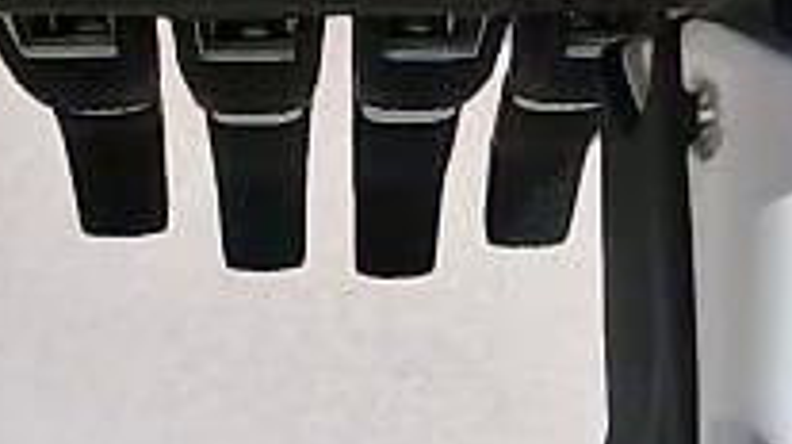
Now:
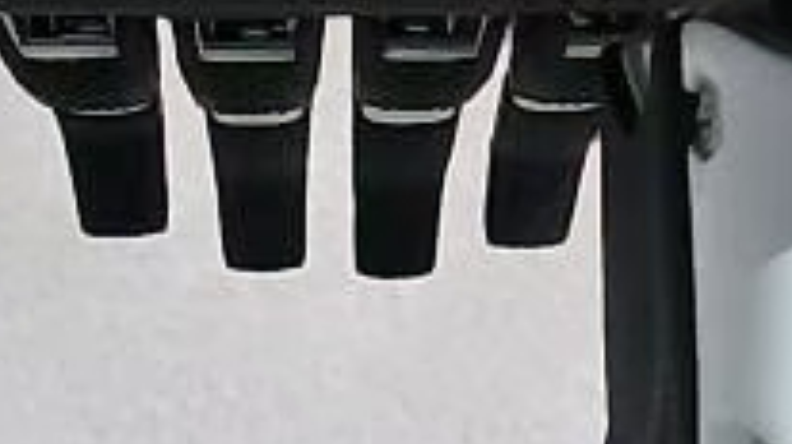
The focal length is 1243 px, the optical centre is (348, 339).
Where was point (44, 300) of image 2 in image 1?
out of view
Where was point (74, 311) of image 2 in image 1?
out of view
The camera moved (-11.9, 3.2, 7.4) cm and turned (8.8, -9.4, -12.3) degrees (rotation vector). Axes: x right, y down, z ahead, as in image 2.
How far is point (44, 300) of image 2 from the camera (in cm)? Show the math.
Same point in image 1: out of view, so can't triangulate
Estimated depth ~ 58.9 cm
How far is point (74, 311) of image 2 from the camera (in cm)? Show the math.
Same point in image 1: out of view, so can't triangulate
Estimated depth ~ 59.0 cm
